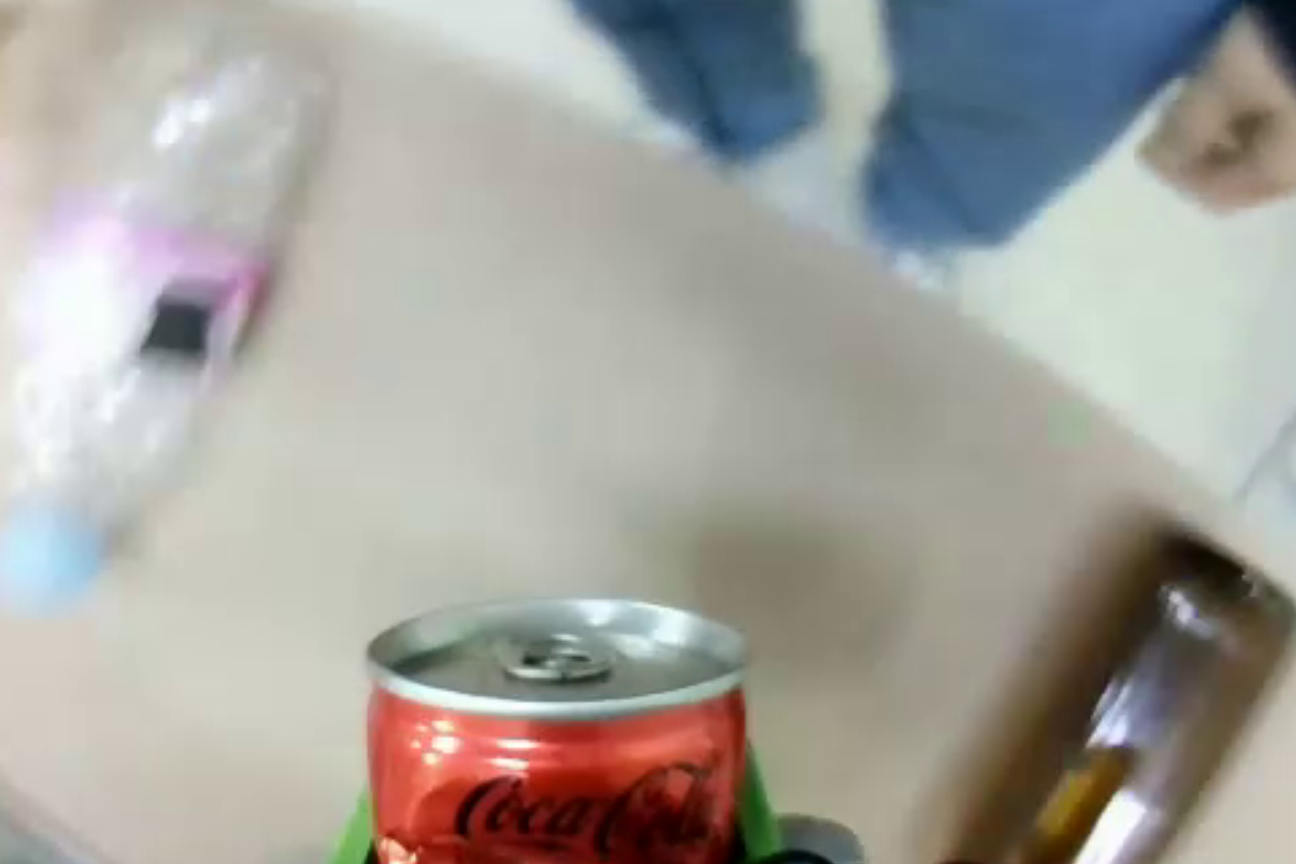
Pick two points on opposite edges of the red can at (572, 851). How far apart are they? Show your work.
Real size: about 4.4 cm
Edges: (373, 851), (733, 851)
Apparent size = 733 - 373 = 360 px
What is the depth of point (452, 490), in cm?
23.5
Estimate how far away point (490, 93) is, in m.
0.221
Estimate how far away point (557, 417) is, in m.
0.227
